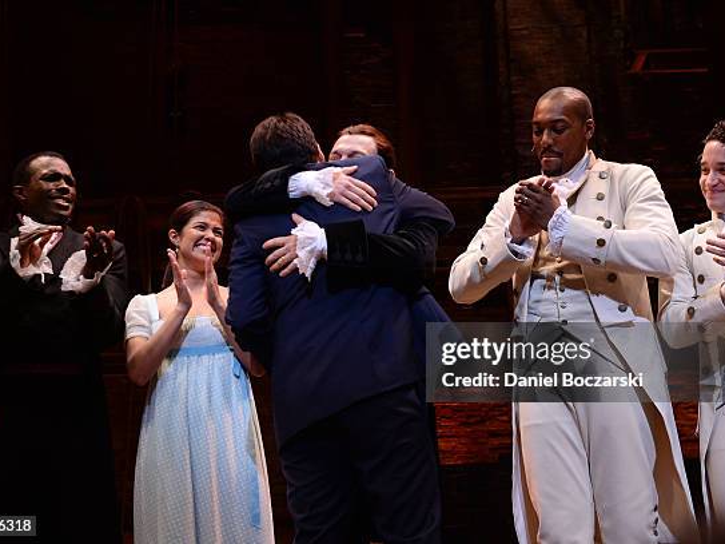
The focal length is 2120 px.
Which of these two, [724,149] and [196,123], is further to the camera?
[196,123]

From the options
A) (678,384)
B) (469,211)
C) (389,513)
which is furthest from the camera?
(469,211)

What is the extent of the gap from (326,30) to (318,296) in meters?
11.3

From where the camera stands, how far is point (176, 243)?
9.04 metres

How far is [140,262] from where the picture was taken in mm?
15157

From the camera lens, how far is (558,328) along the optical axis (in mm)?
7046

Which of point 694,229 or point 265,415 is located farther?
point 265,415

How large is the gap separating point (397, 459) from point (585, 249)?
3.81ft

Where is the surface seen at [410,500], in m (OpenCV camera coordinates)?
(0.14, 0.66, 6.08)

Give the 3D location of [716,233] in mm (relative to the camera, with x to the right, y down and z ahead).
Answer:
(1305, -143, 7819)

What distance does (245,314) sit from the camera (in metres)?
6.49

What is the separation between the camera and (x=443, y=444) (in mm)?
16597

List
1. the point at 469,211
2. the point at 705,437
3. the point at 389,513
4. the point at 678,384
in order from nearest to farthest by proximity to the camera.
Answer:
the point at 389,513 < the point at 705,437 < the point at 678,384 < the point at 469,211

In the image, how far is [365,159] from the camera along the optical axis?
21.9 feet

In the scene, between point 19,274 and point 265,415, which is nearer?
point 19,274

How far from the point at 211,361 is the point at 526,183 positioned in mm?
2024

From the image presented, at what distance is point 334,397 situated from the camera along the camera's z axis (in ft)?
20.0

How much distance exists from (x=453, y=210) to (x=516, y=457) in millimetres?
9514

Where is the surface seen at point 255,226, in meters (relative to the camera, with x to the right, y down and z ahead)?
(-0.33, -0.14, 6.61)

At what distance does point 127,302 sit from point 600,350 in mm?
2374

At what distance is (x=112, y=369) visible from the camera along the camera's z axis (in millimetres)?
15320

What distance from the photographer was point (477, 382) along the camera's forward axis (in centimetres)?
795

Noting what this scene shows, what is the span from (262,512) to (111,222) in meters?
7.68
